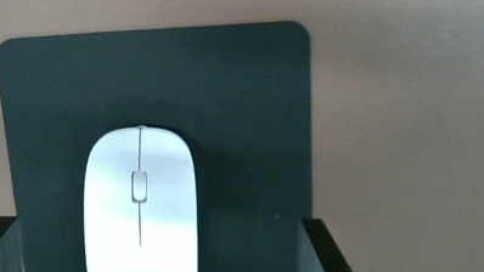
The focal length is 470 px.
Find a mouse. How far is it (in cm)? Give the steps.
Pixel: (140, 173)
Endpoints: (84, 224), (196, 224)
Span in pixels = 196 − 84 = 112 px
Physical span ≈ 5.8 cm
Distance from the camera = focal length × physical span / span in pixels = 470 × 5.8 / 112 = 24.3 cm
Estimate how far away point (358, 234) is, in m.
0.263
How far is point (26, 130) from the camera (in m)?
0.253
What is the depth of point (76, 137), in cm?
25.4
